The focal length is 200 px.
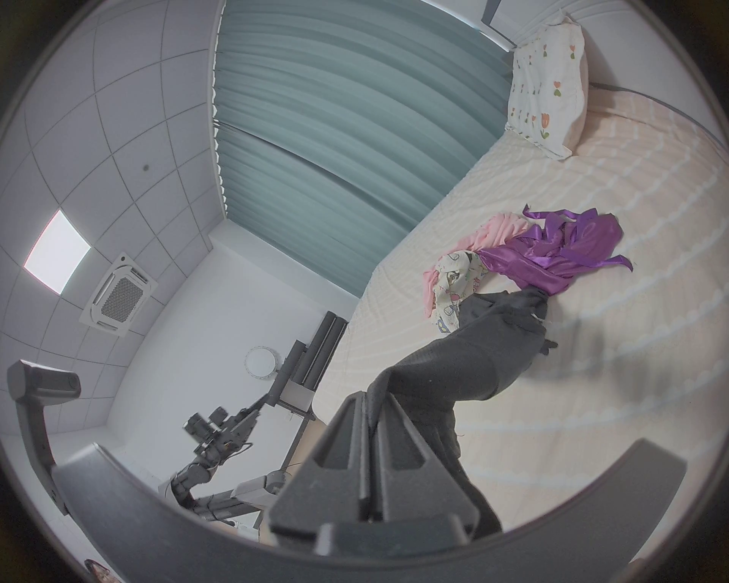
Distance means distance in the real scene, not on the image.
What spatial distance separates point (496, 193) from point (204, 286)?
3818 millimetres

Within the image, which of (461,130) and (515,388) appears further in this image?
(461,130)

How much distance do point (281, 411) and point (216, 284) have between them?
2.281 m

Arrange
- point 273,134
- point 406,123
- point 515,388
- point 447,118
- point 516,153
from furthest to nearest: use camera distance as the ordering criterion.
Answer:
point 273,134 → point 406,123 → point 447,118 → point 516,153 → point 515,388

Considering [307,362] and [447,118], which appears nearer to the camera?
[447,118]

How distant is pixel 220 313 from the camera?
2.717 m

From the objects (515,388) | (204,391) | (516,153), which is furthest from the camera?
(204,391)

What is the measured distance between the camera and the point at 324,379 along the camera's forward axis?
1408 millimetres

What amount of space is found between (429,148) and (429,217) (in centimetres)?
55.5

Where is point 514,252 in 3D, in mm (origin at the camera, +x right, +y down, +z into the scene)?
(298, -78, 328)

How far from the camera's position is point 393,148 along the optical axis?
131.8 cm

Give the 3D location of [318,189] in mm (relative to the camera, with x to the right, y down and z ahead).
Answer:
(-477, -1072, 1895)

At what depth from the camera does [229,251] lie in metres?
2.823

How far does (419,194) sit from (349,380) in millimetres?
1537

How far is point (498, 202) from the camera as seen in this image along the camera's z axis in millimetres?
564

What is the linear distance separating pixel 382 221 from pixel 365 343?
1.354 metres

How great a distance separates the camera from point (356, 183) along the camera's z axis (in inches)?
66.92

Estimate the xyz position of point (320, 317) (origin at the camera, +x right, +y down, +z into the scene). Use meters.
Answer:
(-0.746, 0.442, 3.309)

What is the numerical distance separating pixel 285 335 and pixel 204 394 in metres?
1.597

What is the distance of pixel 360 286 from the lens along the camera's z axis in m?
3.088

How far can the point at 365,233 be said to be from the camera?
2.170m

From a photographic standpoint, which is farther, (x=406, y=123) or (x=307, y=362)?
(x=307, y=362)

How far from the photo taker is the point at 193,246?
2474 millimetres
